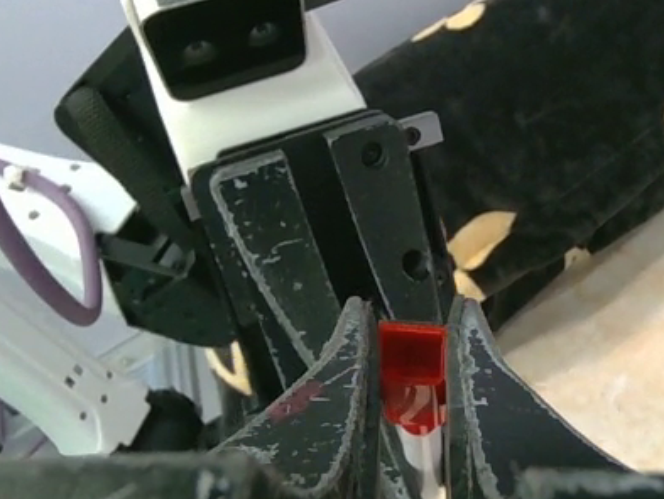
Input: How far does the camera sit from the spot at pixel (565, 38)? No need to be exact.
Output: Its depth is about 60 cm.
Input: The spot at pixel (264, 46) and the spot at pixel (141, 340): how much farther off is the second one? No need to be exact.
Output: It's 73 cm farther away.
Input: Check if the spot at pixel (239, 161) is closer to camera than the spot at pixel (315, 438). (yes/no)
Output: no
Input: The spot at pixel (17, 437) is how far from the camera? No need to be exact.
Output: Looks like 92 cm.
Input: what is distance between the spot at pixel (565, 38) and the spot at pixel (264, 46)
No need to be exact.
Output: roughly 46 cm
Input: Any idea how far the spot at pixel (141, 340) is from the spot at pixel (17, 437)? No need to be exact.
Output: I'd say 17 cm.
Input: Please give distance of the spot at pixel (315, 438) from the spot at pixel (310, 46). No need to be exact.
Output: roughly 16 cm
Input: Give the depth of the spot at pixel (310, 46) relative to the camera. No need to be exact.
Output: Estimated at 22 cm.
